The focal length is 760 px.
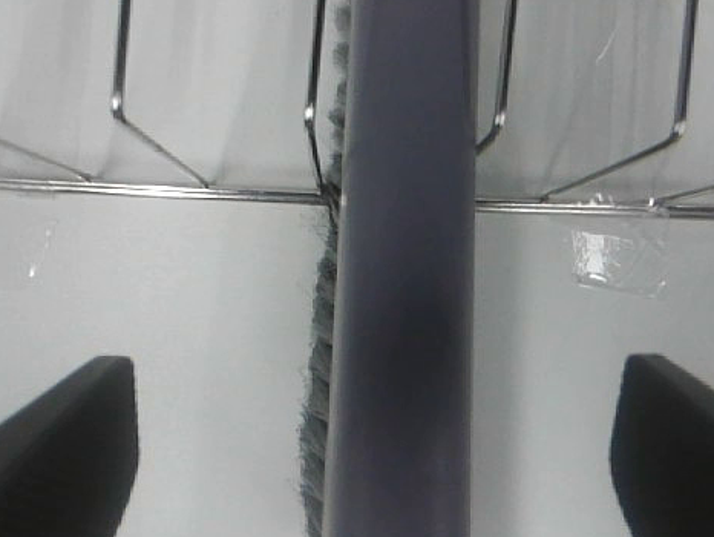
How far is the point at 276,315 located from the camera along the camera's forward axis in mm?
260

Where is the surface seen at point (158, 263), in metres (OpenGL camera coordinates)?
(-0.066, 0.002, -0.258)

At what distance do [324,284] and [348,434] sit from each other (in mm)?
113

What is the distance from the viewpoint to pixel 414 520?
0.476 ft

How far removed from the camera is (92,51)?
25.2cm

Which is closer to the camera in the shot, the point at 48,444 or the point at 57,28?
the point at 48,444

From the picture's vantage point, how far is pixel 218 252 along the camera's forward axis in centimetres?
25.8

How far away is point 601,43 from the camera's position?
0.255 m

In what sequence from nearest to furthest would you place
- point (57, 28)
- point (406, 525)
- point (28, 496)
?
point (28, 496) → point (406, 525) → point (57, 28)

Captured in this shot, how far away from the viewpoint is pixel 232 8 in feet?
0.828

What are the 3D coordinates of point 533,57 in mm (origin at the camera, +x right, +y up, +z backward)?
(60, 72, -255)

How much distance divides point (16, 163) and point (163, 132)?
0.048m

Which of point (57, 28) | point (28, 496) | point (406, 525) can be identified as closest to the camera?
point (28, 496)

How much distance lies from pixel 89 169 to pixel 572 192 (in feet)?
0.531

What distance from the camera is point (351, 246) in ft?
0.507

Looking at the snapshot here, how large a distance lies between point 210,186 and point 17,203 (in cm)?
6.3

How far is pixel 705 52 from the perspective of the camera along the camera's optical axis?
25.6 centimetres

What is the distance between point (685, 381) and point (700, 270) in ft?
0.558

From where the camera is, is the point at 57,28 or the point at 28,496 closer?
the point at 28,496

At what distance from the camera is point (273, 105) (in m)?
0.255

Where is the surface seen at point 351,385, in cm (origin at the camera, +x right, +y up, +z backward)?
(-0.1, -2.3, -15.1)

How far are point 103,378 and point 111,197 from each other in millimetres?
160
